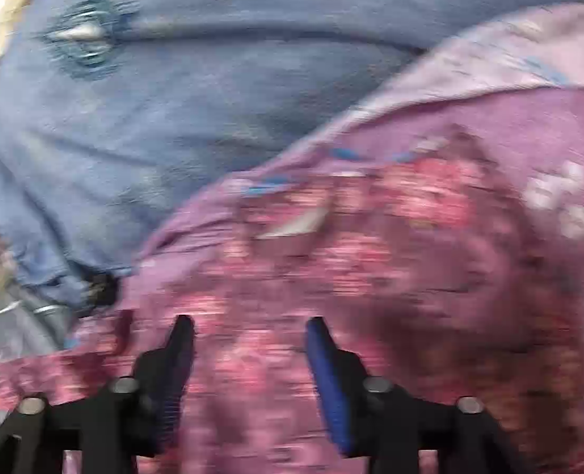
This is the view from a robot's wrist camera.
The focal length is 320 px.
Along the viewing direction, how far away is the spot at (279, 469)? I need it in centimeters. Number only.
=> 15.4
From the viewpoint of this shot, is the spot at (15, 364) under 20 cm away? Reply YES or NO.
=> NO
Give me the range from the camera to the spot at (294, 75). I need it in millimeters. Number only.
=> 293
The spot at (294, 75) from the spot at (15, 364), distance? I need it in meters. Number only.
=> 0.612
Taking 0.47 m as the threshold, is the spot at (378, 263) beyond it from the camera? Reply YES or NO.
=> NO
